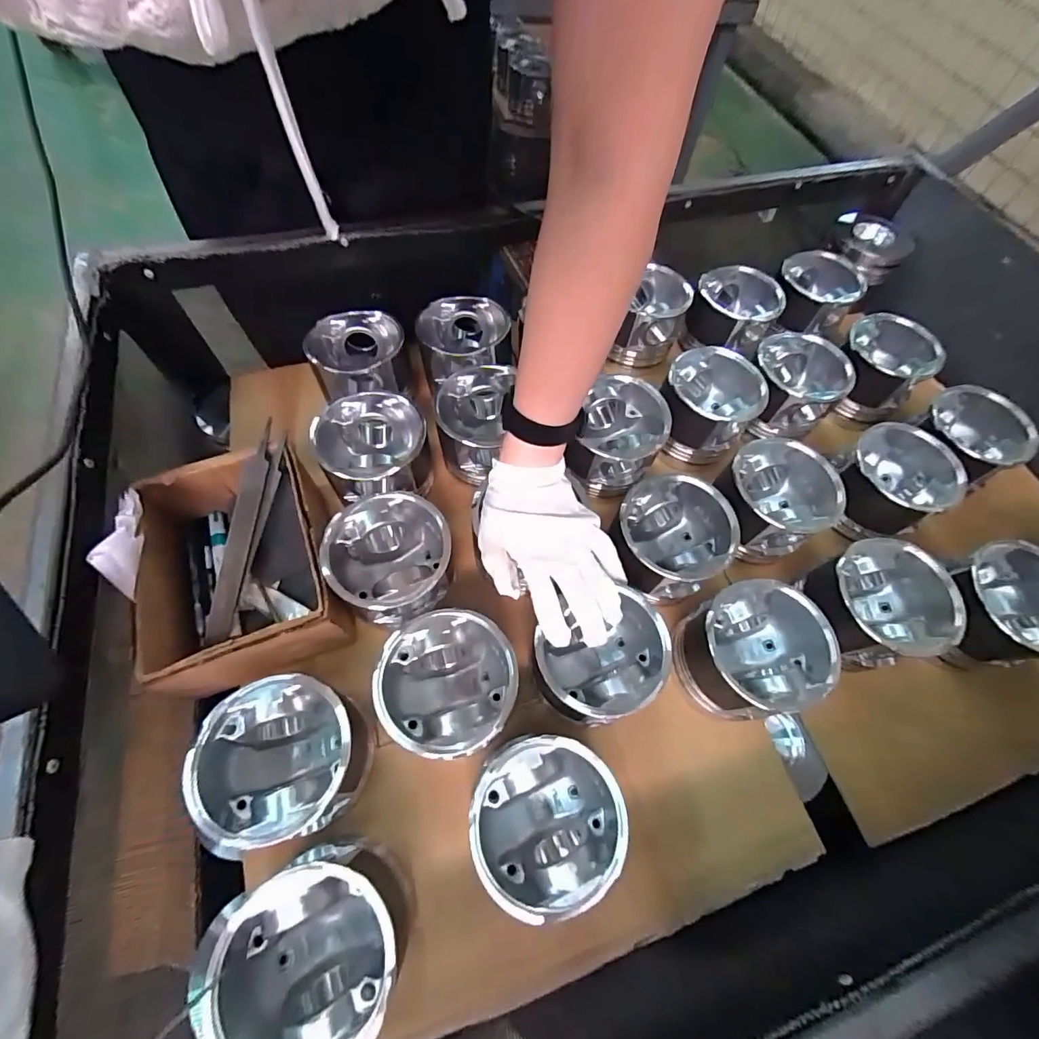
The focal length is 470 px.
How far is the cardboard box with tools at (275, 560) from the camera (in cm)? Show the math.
Edge pixels: (239, 451), (239, 687)
Physical span: about 22.8 cm
Apparent span = 687 - 451 = 236 px
Depth = focal length * physical span / apparent span = 470 * 22.8 / 236 = 45.4 cm
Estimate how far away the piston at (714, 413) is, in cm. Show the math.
Edge pixels: (711, 346), (711, 462)
Physical span: about 14.0 cm
Apparent span = 462 - 346 = 116 px
Depth = focal length * physical span / apparent span = 470 * 14.0 / 116 = 56.7 cm
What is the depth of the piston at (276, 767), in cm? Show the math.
Edge pixels: (182, 767), (368, 767)
Physical span: about 15.1 cm
Apparent span = 368 - 182 = 186 px
Depth = focal length * physical span / apparent span = 470 * 15.1 / 186 = 38.2 cm
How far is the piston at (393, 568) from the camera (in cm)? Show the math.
Edge pixels: (393, 492), (393, 628)
Physical span: about 13.1 cm
Apparent span = 628 - 492 = 136 px
Depth = focal length * physical span / apparent span = 470 * 13.1 / 136 = 45.3 cm
